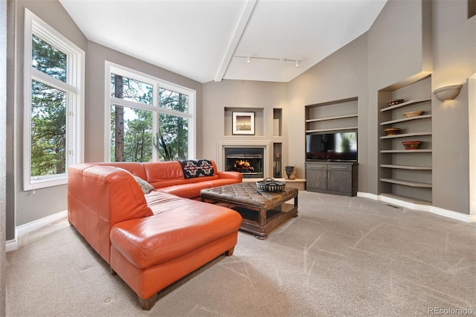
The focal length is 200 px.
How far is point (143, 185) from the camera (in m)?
2.68
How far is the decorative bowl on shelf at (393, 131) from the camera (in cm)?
385.1
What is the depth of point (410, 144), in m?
3.50
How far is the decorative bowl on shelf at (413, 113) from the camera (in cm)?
345.7
